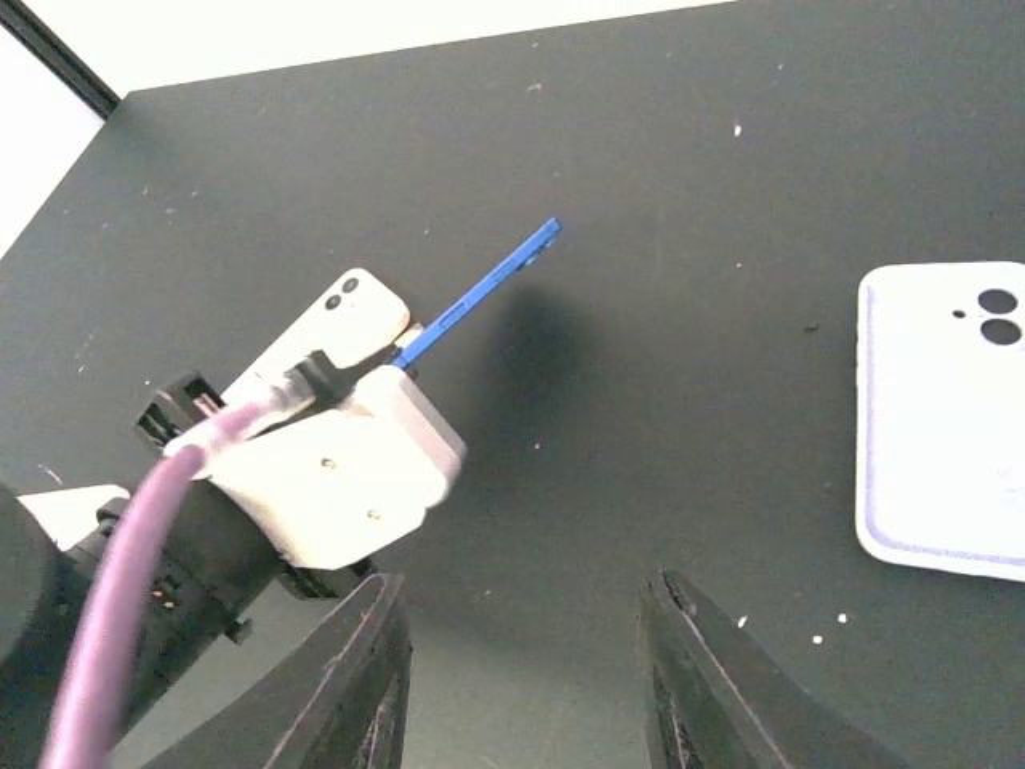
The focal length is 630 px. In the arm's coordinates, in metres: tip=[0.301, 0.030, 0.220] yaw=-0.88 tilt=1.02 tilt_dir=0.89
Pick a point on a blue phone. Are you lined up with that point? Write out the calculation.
Blue phone: pixel (542, 239)
Spot straight below the gripper: (679, 702)
Error right in the picture ~ -0.049 m
Error up in the picture ~ 0.265 m
Picture right, in the arm's axes = (cos(yaw), sin(yaw)) = (cos(-0.88), sin(-0.88)) = (0.637, -0.771)
Picture up, in the arm's axes = (-sin(yaw), cos(yaw)) = (0.771, 0.637)
Move = error right * picture right + error up * picture up = -0.049 * (0.637, -0.771) + 0.265 * (0.771, 0.637) = (0.173, 0.207) m
Target = tip + move = (0.301, 0.030) + (0.173, 0.207) = (0.474, 0.237) m
Distance to move = sqrt(0.173**2 + 0.207**2) = 0.270 m
Lined up (within 0.02 m)? 0.270 >= 0.02, so no
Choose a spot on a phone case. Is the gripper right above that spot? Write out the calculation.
Phone case: pixel (940, 345)
Spot straight below the gripper: (679, 702)
Error right in the picture ~ 0.144 m
Error up in the picture ~ 0.149 m
Picture right, in the arm's axes = (cos(yaw), sin(yaw)) = (cos(-0.88), sin(-0.88)) = (0.637, -0.771)
Picture up, in the arm's axes = (-sin(yaw), cos(yaw)) = (0.771, 0.637)
Move = error right * picture right + error up * picture up = 0.144 * (0.637, -0.771) + 0.149 * (0.771, 0.637) = (0.207, -0.016) m
Target = tip + move = (0.301, 0.030) + (0.207, -0.016) = (0.508, 0.014) m
Distance to move = sqrt(0.207**2 + (-0.016)**2) = 0.208 m
Lined up (within 0.02 m)? 0.208 >= 0.02, so no
